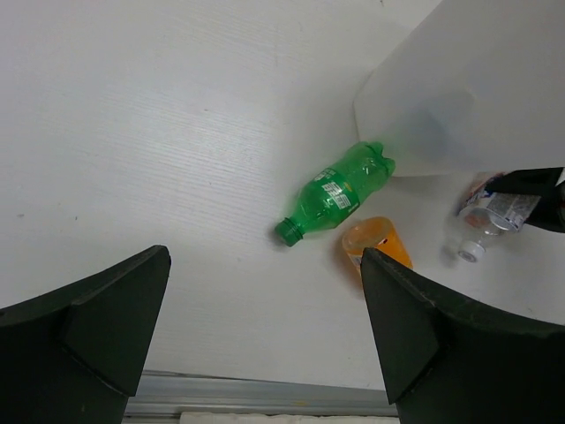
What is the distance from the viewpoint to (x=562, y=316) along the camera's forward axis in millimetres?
574

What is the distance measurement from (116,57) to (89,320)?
0.367m

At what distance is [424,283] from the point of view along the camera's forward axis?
10.0 centimetres

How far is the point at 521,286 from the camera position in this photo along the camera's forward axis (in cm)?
54.6

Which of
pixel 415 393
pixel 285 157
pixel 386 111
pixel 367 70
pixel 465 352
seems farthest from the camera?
pixel 367 70

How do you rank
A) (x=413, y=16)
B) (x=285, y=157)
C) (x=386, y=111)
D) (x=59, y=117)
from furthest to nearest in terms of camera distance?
(x=413, y=16) → (x=285, y=157) → (x=386, y=111) → (x=59, y=117)

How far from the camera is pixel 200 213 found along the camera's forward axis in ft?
1.283

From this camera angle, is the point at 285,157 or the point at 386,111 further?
the point at 285,157

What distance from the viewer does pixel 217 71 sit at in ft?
1.329

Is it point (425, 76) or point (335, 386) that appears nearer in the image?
point (425, 76)

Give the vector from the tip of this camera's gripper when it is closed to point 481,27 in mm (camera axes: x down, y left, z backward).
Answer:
(-156, -158, -104)

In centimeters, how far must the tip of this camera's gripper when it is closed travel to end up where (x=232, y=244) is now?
25.6

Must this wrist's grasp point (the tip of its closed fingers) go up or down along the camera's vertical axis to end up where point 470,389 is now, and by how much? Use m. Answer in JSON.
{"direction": "down", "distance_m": 0.018}

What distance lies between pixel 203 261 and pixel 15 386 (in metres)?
0.327

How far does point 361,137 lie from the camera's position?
454mm

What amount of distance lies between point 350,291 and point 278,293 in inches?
3.85

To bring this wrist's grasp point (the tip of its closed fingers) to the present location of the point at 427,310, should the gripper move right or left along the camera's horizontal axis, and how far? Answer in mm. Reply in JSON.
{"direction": "right", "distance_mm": 42}

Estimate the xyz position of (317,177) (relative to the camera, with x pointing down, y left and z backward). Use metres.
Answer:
(-0.043, -0.047, -0.396)

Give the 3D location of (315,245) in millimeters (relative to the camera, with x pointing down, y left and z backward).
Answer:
(37, -50, -435)

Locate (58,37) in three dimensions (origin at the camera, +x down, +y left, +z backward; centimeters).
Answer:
(-18.4, 22.4, -35.4)

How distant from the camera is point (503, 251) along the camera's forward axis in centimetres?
53.7

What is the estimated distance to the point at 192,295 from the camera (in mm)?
383

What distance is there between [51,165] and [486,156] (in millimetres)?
416

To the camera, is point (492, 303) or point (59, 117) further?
point (492, 303)

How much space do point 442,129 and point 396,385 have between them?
0.278 metres

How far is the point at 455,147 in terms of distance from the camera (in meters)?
0.324

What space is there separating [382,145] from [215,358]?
31.4 centimetres
